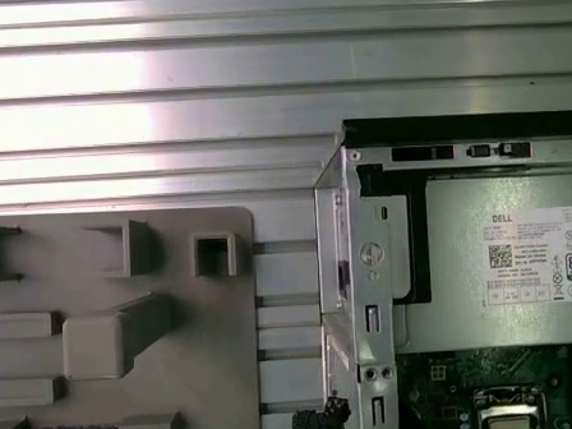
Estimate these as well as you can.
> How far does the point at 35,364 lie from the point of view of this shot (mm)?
I'd estimate 361 mm.
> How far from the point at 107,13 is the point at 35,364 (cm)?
Estimated: 26.7 cm.
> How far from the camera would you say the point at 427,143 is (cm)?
Roughly 21.7 cm from the viewpoint.
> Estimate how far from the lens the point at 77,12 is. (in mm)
Close to 388 mm.
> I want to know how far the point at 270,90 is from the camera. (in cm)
Somewhere near 38.7 cm.
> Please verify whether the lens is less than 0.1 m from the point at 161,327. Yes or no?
no
